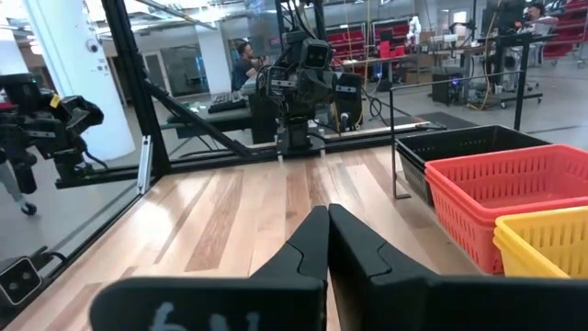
<question>Move the end effector until it points at the yellow basket at (539, 238) — how far in each direction, sideways and vertical (cm)?</question>
<answer>right: 16.3 centimetres, down: 6.7 centimetres</answer>
<question>how far r the fingers from the red basket at (491, 185)
[cm]</question>
<answer>30.4 centimetres</answer>
<question>In 3D, how far are the fingertips from the black basket at (480, 136) (cm)?</question>
<answer>42.7 centimetres</answer>
<question>depth of the yellow basket at (539, 238)
[cm]</question>
<answer>21.0 centimetres</answer>
